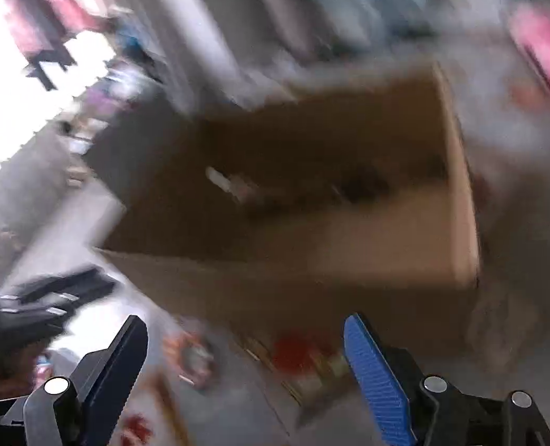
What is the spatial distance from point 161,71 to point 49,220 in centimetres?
141.1

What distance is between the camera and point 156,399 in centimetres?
25.1

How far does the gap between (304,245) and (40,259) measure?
6.690ft

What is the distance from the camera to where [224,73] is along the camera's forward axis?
177.7 centimetres

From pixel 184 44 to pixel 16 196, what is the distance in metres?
1.63

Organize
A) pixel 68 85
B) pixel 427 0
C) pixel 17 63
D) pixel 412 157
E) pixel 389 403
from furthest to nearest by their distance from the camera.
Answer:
pixel 68 85
pixel 17 63
pixel 427 0
pixel 412 157
pixel 389 403

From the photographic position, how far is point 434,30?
1.35 meters

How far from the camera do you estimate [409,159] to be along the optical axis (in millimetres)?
323

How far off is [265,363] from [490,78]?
1.579 feet

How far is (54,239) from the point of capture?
5.787 feet

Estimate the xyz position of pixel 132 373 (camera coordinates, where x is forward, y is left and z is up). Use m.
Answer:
(0.086, 0.044, -0.047)

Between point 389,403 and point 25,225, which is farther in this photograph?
point 25,225

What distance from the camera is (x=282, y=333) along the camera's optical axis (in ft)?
0.78

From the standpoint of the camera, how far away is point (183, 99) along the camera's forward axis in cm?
180.2

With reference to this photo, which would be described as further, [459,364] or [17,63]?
[17,63]

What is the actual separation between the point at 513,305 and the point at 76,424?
0.26 metres

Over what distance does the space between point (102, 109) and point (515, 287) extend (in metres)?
1.81

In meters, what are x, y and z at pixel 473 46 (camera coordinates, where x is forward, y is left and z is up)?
(0.454, -0.376, 0.331)

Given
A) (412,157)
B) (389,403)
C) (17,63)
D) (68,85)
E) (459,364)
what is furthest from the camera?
(68,85)

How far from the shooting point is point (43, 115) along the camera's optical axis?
1.91m

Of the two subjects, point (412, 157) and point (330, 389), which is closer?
point (330, 389)

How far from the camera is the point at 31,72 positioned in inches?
67.48

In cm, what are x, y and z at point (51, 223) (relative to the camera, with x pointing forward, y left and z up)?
(197.5, 162.7, 1.9)
